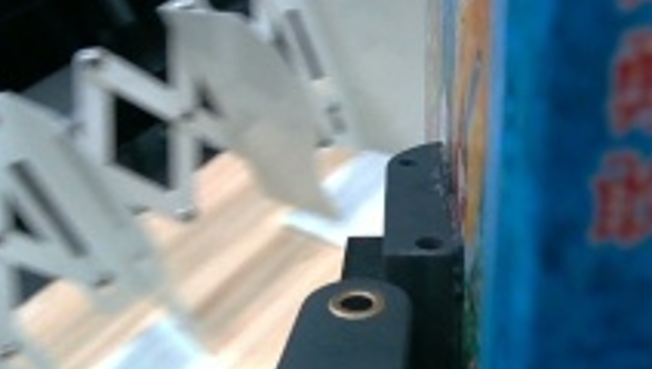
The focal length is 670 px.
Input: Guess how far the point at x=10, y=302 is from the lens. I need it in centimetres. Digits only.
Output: 36.7
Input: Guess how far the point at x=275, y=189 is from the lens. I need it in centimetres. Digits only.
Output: 45.2
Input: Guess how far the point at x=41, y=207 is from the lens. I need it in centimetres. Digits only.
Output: 36.9
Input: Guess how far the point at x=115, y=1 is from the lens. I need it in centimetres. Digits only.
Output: 189.0
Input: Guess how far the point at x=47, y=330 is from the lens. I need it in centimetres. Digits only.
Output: 46.1
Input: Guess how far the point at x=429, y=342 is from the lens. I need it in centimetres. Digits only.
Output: 8.6
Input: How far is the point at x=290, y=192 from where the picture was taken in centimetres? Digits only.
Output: 43.8
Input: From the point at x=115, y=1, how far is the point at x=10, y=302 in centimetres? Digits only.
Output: 166.3
